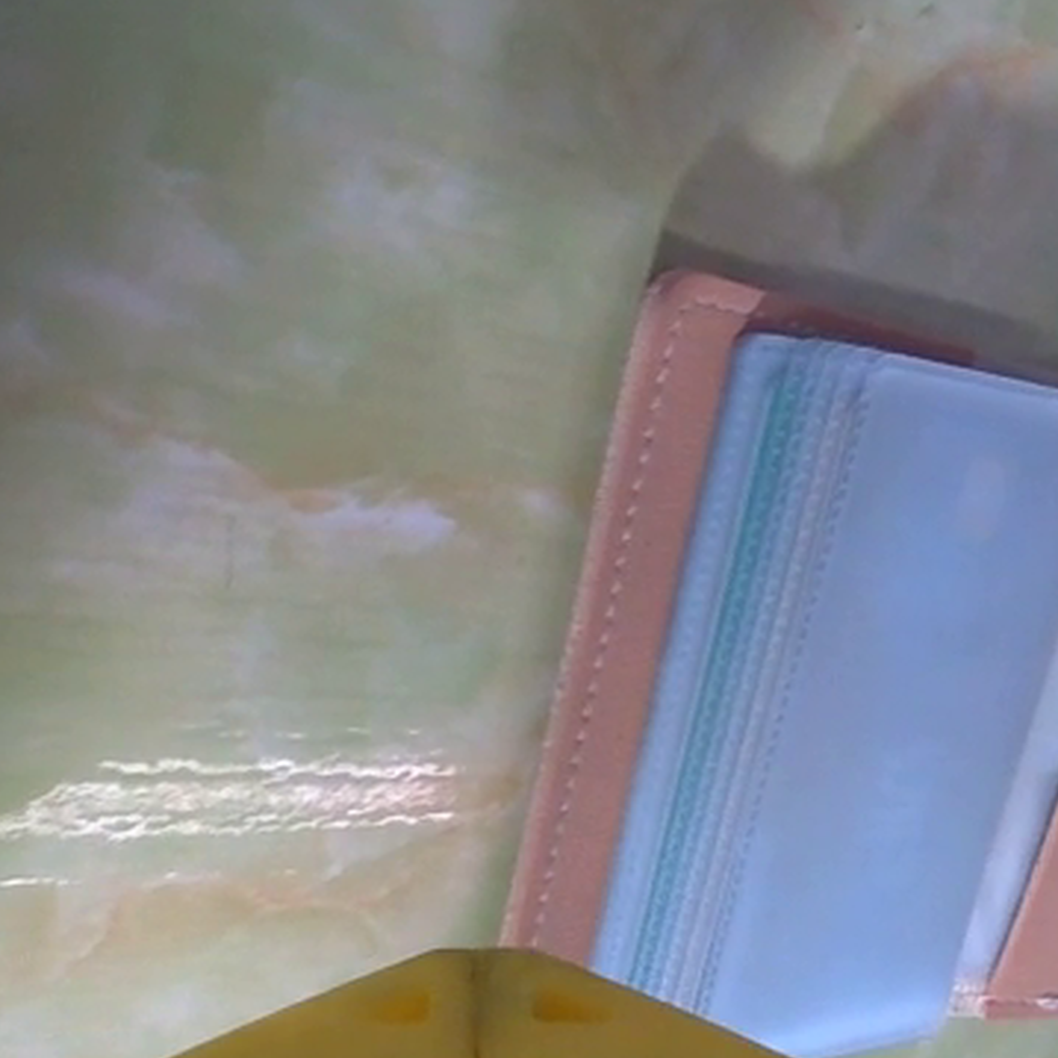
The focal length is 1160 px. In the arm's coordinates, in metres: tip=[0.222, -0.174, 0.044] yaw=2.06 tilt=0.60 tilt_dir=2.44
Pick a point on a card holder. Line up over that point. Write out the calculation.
Card holder: at (900, 593)
Going straight down, the gripper lands at: (307, 776)
Error right in the picture ~ 0.074 m
Error up in the picture ~ 0.013 m
Picture right, in the arm's axes = (cos(yaw), sin(yaw)) = (cos(2.06), sin(2.06)) = (-0.470, 0.883)
Picture up, in the arm's axes = (-sin(yaw), cos(yaw)) = (-0.883, -0.470)
Move = error right * picture right + error up * picture up = 0.074 * (-0.470, 0.883) + 0.013 * (-0.883, -0.470) = (-0.046, 0.059) m
Target = tip + move = (0.222, -0.174) + (-0.046, 0.059) = (0.176, -0.115) m
Length of the move = sqrt((-0.046)**2 + 0.059**2) = 0.075 m
Lined up before moving (within 0.02 m)? 0.075 >= 0.02, so no
